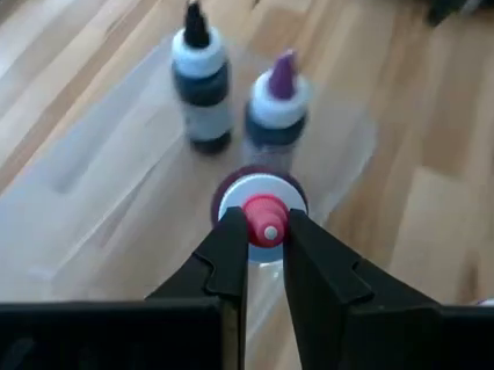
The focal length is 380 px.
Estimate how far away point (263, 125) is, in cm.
20.3
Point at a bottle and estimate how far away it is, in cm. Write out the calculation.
Pixel: (198, 51)
Opposite edges: (174, 78), (229, 75)
Size in pixels = √((229 − 174)² + (78 − 75)²) = 55 px
Actual size ≈ 3.2 cm
Depth = focal length × actual size ÷ size in pixels = 380 × 3.2 ÷ 55 = 22.1 cm
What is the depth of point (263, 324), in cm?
23.8
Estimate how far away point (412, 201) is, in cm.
27.8
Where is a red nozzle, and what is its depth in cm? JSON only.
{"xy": [266, 209], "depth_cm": 10.5}
